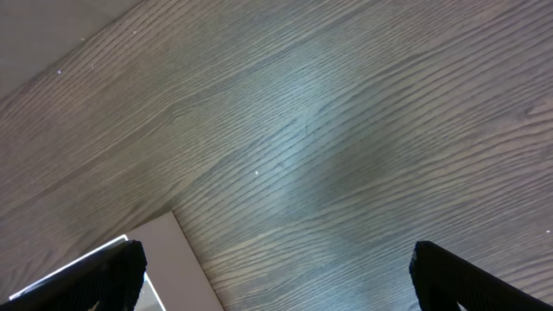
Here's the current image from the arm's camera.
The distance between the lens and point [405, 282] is 14.2 inches.
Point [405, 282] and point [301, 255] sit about 5.4 inches from each other.
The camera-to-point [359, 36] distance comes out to 13.9 inches.
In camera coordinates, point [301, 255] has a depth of 15.1 inches.
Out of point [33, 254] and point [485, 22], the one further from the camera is point [33, 254].
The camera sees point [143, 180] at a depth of 16.5 inches.
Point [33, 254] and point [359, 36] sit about 23.9 inches from each other.
